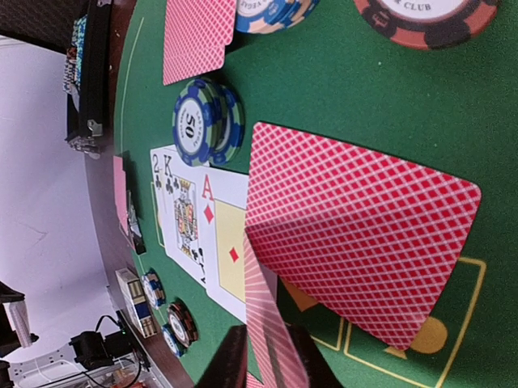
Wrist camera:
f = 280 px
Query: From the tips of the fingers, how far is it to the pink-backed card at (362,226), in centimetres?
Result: 5.3 cm.
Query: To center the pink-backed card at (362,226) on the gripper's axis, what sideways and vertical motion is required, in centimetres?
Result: 3.0 cm to the right, 4.3 cm up.
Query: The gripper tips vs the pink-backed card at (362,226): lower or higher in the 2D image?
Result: Lower.
